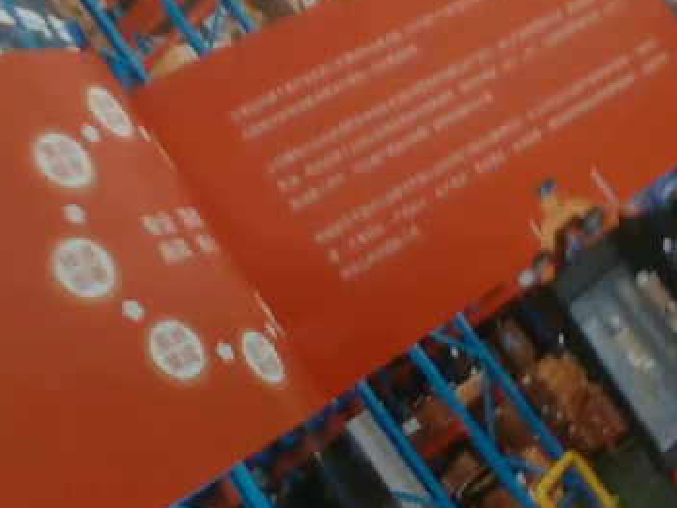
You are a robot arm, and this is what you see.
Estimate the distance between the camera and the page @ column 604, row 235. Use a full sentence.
The distance between the camera and the page @ column 604, row 235 comes out to 0.348 m.

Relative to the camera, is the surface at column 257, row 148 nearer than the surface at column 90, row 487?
No.

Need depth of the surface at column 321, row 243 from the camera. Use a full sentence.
The distance between the camera and the surface at column 321, row 243 comes out to 0.305 m.

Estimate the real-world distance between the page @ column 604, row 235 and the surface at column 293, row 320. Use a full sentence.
The segment joining the page @ column 604, row 235 and the surface at column 293, row 320 has a length of 0.107 m.

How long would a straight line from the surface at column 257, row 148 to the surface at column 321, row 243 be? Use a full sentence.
In the real scene, the surface at column 257, row 148 and the surface at column 321, row 243 are separated by 0.030 m, point to point.

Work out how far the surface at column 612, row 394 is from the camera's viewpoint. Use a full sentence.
Measured from the camera, the surface at column 612, row 394 is 0.325 m away.

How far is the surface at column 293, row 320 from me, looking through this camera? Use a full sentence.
The distance between the lens and the surface at column 293, row 320 is 0.292 m.

